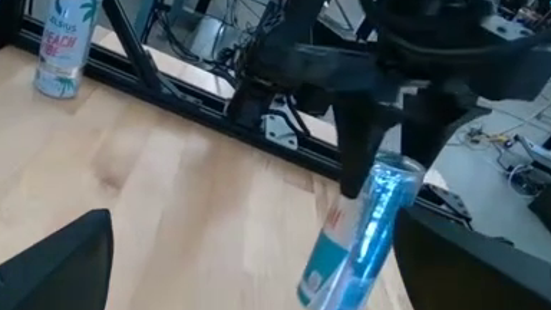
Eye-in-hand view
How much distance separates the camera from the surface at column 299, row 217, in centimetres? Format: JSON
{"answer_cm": 58.4}
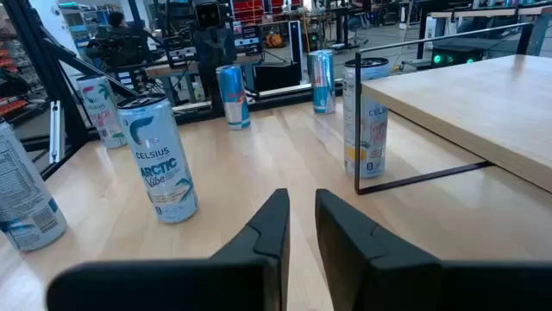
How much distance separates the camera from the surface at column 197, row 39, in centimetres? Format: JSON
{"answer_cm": 53.0}
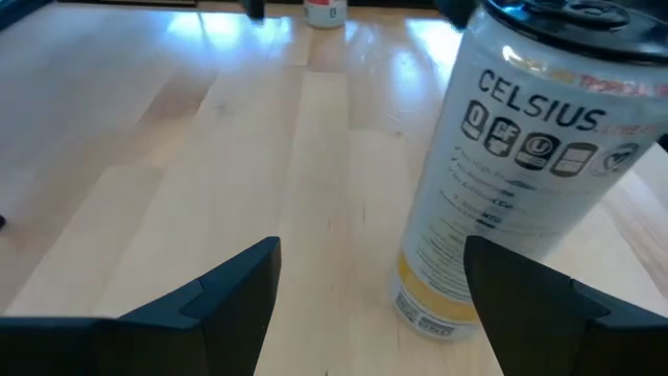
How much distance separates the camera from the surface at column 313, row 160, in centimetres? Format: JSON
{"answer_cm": 27.4}
